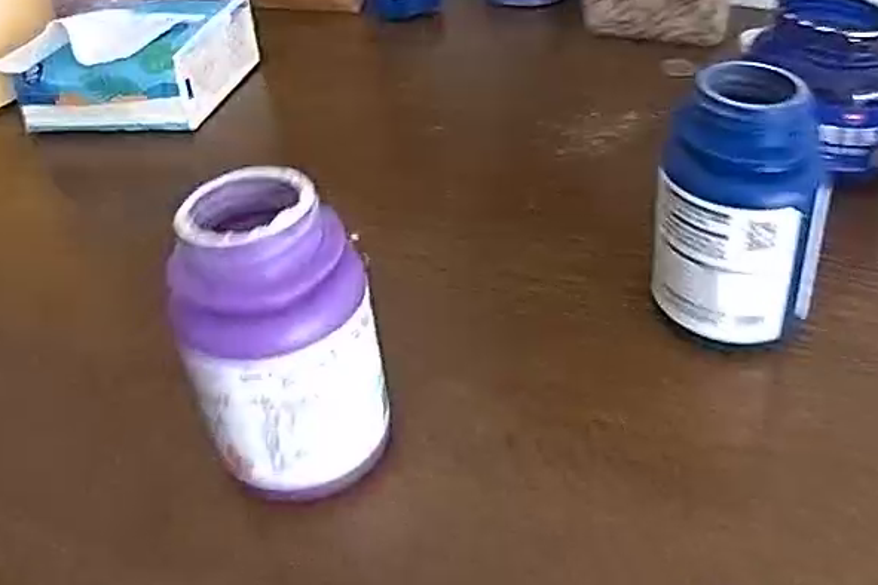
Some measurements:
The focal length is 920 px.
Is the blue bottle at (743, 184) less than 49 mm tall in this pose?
No.
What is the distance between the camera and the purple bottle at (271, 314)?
About 256 mm.
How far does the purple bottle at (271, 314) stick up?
About 99 mm.
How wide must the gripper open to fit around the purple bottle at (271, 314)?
About 58 mm.
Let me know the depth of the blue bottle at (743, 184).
About 290 mm.
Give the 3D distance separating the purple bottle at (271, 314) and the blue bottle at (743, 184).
About 161 mm.
